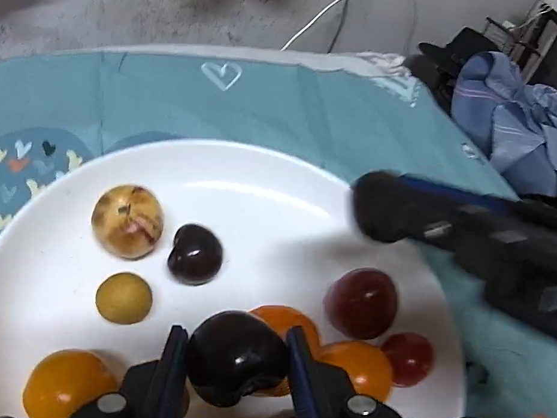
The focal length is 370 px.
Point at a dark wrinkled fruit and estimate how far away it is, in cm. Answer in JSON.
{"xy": [236, 357], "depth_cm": 10.2}
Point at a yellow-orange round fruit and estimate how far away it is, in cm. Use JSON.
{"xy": [366, 365], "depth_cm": 15.3}
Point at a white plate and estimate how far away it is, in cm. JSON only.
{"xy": [277, 214], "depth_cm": 23.3}
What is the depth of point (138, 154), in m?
0.217
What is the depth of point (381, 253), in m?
0.219
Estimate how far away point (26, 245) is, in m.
0.169
